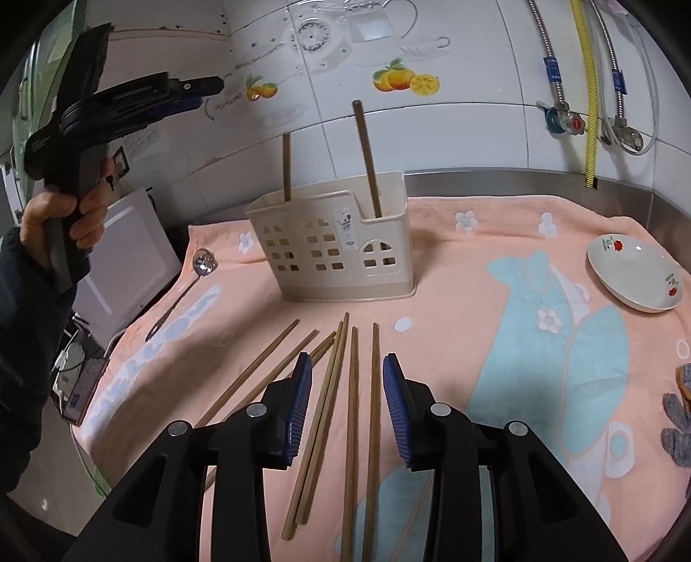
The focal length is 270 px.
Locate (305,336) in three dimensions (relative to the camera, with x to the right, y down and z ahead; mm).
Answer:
(-47, 49, 311)

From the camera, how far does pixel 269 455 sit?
0.199 ft

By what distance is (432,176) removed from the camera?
1.189 feet

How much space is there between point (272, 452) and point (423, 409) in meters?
0.05

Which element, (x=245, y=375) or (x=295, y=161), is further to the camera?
(x=295, y=161)

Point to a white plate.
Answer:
[635, 277]

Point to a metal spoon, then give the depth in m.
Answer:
[186,290], 0.503 m

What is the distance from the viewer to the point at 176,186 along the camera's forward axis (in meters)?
0.53

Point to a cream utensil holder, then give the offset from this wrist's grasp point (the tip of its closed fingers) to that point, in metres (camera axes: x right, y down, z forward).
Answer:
[333,247], offset (-0.014, -0.091, 0.172)

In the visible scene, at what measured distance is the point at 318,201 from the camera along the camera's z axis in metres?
0.27

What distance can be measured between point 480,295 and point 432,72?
1.086 feet

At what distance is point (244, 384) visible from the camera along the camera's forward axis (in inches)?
10.58

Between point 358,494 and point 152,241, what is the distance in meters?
0.63

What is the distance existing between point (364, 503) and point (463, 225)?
39.4 centimetres

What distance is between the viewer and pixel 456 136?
33.0 cm

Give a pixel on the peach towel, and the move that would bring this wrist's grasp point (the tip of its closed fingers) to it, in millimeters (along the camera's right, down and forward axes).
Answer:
[497, 303], offset (179, -26, 148)

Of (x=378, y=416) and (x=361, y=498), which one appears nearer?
(x=361, y=498)

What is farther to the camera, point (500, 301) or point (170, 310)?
point (170, 310)

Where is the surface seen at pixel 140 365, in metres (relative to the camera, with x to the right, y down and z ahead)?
(-0.342, 0.119, 0.336)

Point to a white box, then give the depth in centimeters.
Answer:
[125, 264], 42.8 centimeters

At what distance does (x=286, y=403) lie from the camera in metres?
0.08

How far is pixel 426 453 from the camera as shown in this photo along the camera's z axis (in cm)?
6.2
